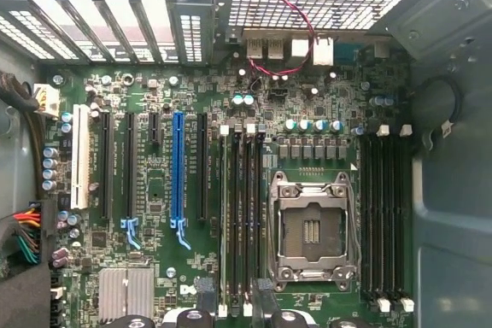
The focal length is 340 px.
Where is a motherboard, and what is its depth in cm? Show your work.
Pixel: (219, 176)
Edges: (59, 209), (405, 195)
Apparent size = sqrt((405 - 59)^2 + (209 - 195)^2) = 346 px
Actual size ≈ 30.4 cm
Distance from the camera = focal length * actual size / apparent size = 340 * 30.4 / 346 = 29.9 cm
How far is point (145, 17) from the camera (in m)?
0.210
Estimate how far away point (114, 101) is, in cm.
29.6
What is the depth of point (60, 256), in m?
0.281
